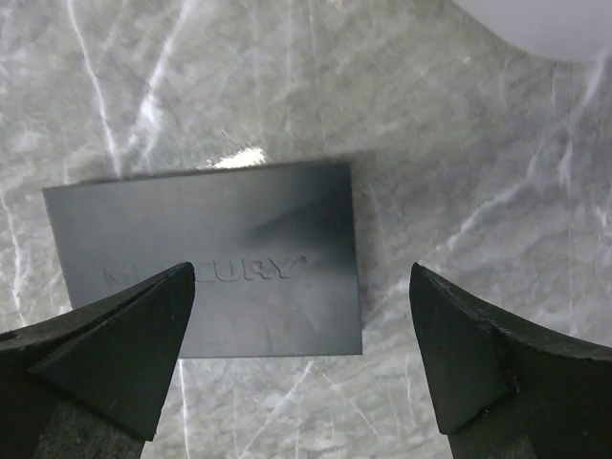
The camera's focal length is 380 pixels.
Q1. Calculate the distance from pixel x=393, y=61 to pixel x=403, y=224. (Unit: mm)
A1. 82mm

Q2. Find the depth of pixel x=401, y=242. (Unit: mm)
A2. 203mm

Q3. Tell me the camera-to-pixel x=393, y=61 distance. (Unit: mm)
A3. 183mm

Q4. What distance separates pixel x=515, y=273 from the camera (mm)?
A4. 200mm

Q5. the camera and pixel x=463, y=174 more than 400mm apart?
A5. nope

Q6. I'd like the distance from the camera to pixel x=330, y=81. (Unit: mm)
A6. 188mm

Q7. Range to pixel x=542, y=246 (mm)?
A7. 195mm

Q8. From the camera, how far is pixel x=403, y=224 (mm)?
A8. 201mm

